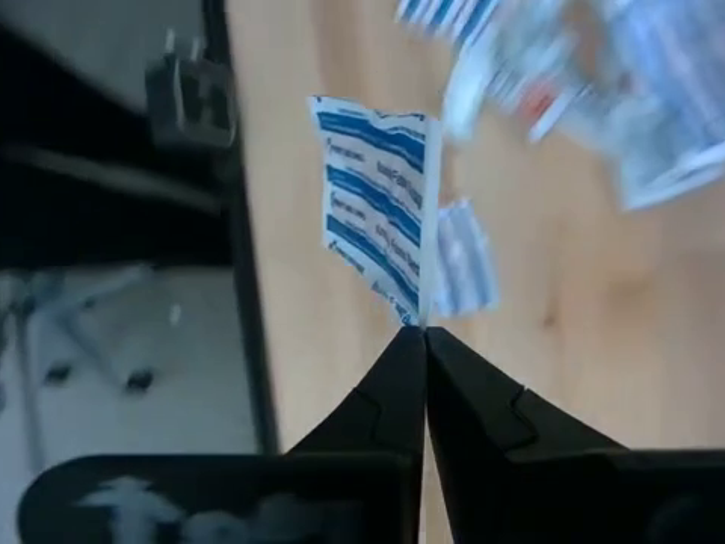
> Can you measure the spot at pixel (674,88) to the spot at pixel (613,389) in cm?
~15.4 cm
> Tell me the distance from the viewpoint to the spot at pixel (74,289). In cm, please.
It's 163.5 cm away.
> From the spot at pixel (317,59), how far is the spot at pixel (231,392) in cm?
Somewhere around 127.1 cm.
> Estimate the camera's range to the spot at pixel (429,76). In cm, please.
The depth is 28.2 cm.
> Can you tell how far the spot at pixel (159,358) is from the camera in cm?
Close to 152.8 cm.
> What's the 3D distance the spot at pixel (159,358) to the spot at pixel (74,289) in cm?
approx 39.3 cm
